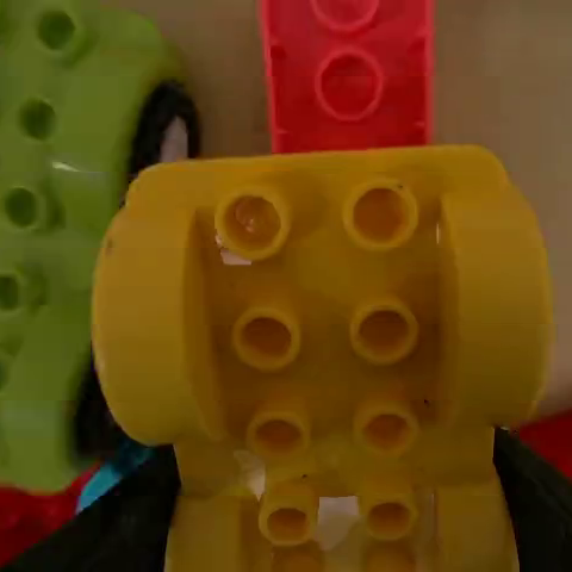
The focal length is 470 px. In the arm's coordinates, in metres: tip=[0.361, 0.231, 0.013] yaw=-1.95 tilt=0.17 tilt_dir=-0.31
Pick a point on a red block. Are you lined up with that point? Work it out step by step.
Red block: pixel (348, 62)
Where the gripper would land: (341, 459)
Gap right in the picture ≈ 0.002 m
Gap up in the picture ≈ 0.076 m
Picture right, in the arm's axes = (cos(yaw), sin(yaw)) = (cos(-1.95), sin(-1.95)) = (-0.370, -0.929)
Picture up, in the arm's axes = (-sin(yaw), cos(yaw)) = (0.929, -0.370)
Move = gap right × picture right + gap up × picture up = 0.002 × (-0.370, -0.929) + 0.076 × (0.929, -0.370) = (0.070, -0.030) m
Target = tip + move = (0.361, 0.231) + (0.070, -0.030) = (0.431, 0.201) m
Distance to move = √(0.070² + (-0.030)²) = 0.076 m
Lined up (within 0.02 m)? 0.076 ≥ 0.02, so no
